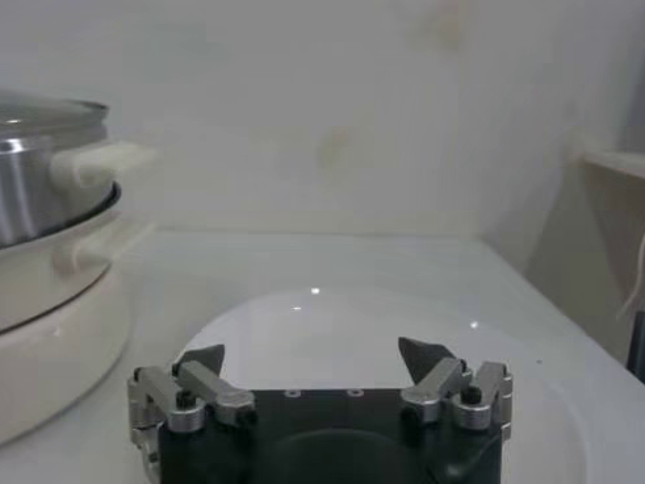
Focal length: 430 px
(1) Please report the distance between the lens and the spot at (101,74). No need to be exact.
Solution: The spot at (101,74) sits about 61 cm away.
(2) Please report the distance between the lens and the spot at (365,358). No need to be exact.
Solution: The spot at (365,358) sits about 41 cm away.
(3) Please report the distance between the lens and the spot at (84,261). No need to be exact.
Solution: The spot at (84,261) sits about 29 cm away.
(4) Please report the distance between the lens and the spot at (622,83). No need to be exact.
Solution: The spot at (622,83) sits about 68 cm away.
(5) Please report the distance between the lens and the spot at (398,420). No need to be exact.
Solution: The spot at (398,420) sits about 15 cm away.
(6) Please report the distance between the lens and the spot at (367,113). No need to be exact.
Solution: The spot at (367,113) sits about 66 cm away.
